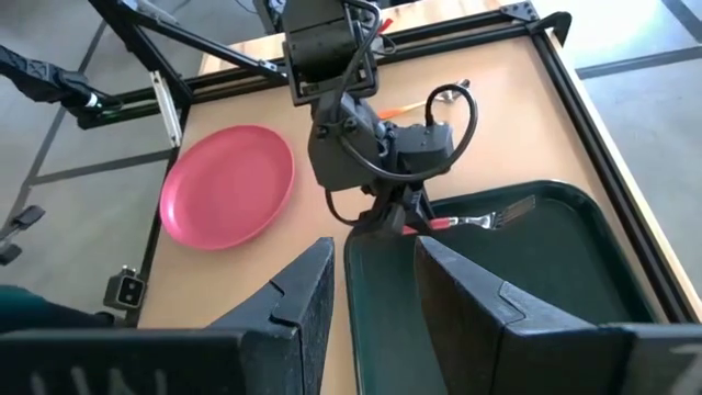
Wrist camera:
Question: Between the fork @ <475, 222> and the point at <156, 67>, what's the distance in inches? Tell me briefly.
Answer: Roughly 28.0 inches in a straight line.

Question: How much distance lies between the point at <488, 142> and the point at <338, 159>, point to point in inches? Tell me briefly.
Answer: 16.6 inches or so.

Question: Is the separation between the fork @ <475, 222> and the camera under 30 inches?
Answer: yes

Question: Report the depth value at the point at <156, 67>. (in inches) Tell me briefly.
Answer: It's roughly 29.7 inches from the lens.

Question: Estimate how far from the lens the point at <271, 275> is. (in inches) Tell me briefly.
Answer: 22.6 inches, roughly.

